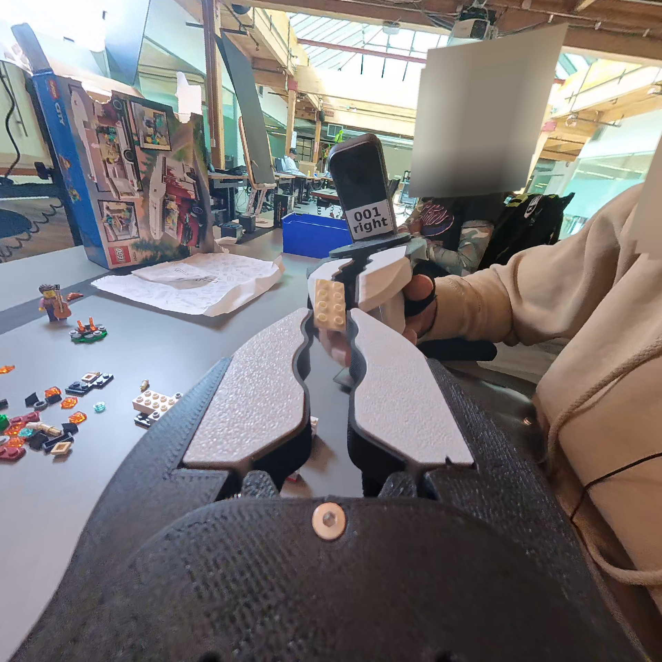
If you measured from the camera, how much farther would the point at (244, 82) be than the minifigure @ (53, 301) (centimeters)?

70 cm

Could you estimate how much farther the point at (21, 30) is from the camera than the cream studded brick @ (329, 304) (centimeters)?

21 cm

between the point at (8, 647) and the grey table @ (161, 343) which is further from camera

the grey table @ (161, 343)

